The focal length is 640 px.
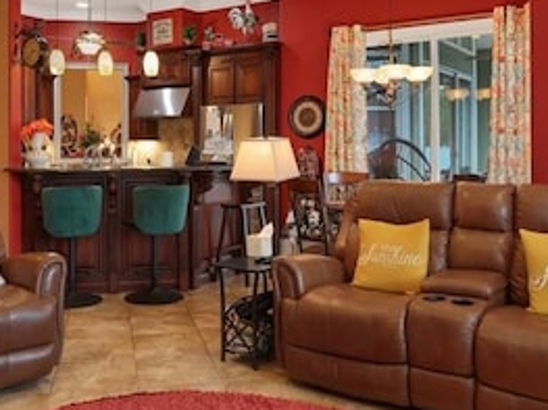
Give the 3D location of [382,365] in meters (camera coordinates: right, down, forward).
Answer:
(0.51, 0.78, 3.25)

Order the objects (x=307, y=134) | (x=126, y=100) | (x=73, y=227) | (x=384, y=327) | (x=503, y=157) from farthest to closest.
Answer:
(x=126, y=100), (x=307, y=134), (x=503, y=157), (x=73, y=227), (x=384, y=327)

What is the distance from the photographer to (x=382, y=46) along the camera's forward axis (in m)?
6.91

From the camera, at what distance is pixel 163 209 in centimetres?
520

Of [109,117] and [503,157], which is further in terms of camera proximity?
[109,117]

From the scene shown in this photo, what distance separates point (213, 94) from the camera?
7.96 meters

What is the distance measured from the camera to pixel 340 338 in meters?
3.33

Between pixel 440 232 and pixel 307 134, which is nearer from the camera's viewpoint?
pixel 440 232

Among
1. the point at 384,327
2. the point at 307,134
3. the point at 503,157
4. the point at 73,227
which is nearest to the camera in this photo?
the point at 384,327

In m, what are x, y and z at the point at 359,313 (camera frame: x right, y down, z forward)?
(0.41, 0.53, 3.30)

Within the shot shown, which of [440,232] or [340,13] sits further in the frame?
[340,13]

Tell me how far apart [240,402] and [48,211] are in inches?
98.4

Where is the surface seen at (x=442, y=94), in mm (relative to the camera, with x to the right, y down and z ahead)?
(1709, -1151, 6770)

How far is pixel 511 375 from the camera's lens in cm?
294

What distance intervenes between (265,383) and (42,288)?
133 cm

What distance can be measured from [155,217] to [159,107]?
341 centimetres

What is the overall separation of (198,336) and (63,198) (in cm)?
155

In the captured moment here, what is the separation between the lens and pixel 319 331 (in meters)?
3.39

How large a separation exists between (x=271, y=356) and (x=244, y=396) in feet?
2.16

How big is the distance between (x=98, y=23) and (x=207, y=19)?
5.78ft

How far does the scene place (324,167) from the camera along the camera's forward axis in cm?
706

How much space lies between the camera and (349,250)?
12.7ft

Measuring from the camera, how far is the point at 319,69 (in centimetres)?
709
